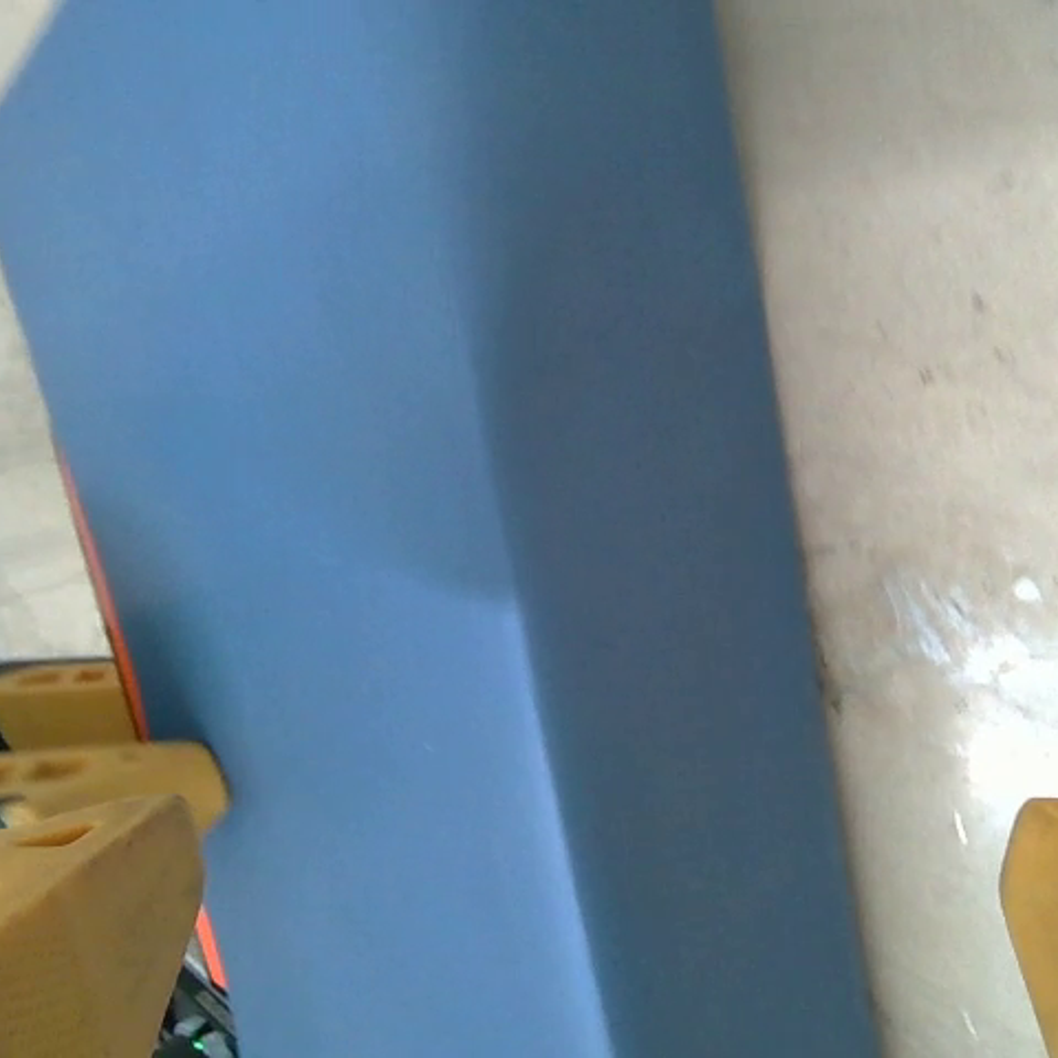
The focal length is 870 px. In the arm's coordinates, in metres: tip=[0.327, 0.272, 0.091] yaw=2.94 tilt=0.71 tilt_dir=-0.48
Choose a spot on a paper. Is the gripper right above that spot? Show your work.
Paper: at (402, 508)
Spot straight below the gripper: (890, 618)
Offset right in the picture ~ -0.045 m
Offset up in the picture ~ 0.027 m
Picture right, in the arm's axes = (cos(yaw), sin(yaw)) = (cos(2.94), sin(2.94)) = (-0.980, 0.200)
Picture up, in the arm's axes = (-sin(yaw), cos(yaw)) = (-0.200, -0.980)
Move = offset right * picture right + offset up * picture up = -0.045 * (-0.980, 0.200) + 0.027 * (-0.200, -0.980) = (0.039, -0.035) m
New position = tip + move = (0.327, 0.272) + (0.039, -0.035) = (0.366, 0.237) m
Length of the move = sqrt(0.039**2 + (-0.035)**2) = 0.052 m
Lined up (within 0.02 m)? 0.052 >= 0.02, so no
